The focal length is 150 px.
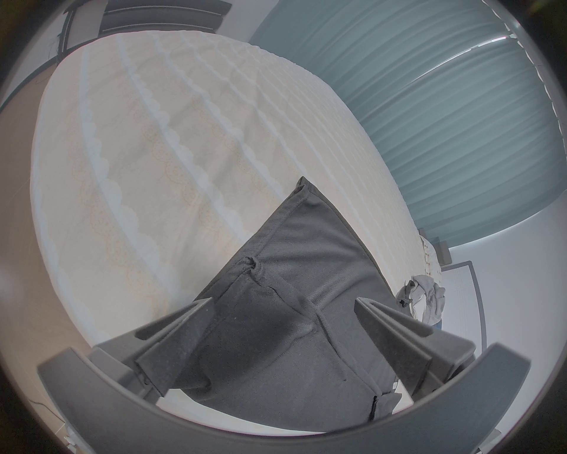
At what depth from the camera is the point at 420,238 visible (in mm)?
1090

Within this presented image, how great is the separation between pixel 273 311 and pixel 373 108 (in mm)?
1668

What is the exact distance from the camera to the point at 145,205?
0.10 metres

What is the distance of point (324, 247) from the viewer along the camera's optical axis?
0.675ft

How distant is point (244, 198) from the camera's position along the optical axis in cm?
16.0

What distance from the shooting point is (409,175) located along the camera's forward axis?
3.758 feet

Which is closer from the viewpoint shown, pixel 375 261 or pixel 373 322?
pixel 373 322

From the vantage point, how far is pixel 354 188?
0.35 m

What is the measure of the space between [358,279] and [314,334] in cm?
12.8

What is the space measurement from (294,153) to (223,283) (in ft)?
0.74

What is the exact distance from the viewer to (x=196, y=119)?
14.8 centimetres

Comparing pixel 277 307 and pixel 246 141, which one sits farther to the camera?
pixel 246 141

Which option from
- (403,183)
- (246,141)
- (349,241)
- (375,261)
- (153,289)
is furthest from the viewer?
(403,183)

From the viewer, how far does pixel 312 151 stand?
0.28 metres

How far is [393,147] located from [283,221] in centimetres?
156.3

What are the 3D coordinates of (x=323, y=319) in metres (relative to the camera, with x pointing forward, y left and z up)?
(0.161, -0.049, -0.109)

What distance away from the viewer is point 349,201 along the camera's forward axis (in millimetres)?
313

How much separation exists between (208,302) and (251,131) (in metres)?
0.22

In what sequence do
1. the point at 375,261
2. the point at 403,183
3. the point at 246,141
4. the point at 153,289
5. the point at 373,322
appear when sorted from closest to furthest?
the point at 373,322 < the point at 153,289 < the point at 246,141 < the point at 375,261 < the point at 403,183

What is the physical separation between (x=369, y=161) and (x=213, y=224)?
690mm

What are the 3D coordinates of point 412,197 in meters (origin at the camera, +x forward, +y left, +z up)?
(1.226, -1.290, 0.298)

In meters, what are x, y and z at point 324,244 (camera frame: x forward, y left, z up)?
(0.208, -0.059, -0.024)

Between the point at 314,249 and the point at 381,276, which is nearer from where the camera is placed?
the point at 314,249
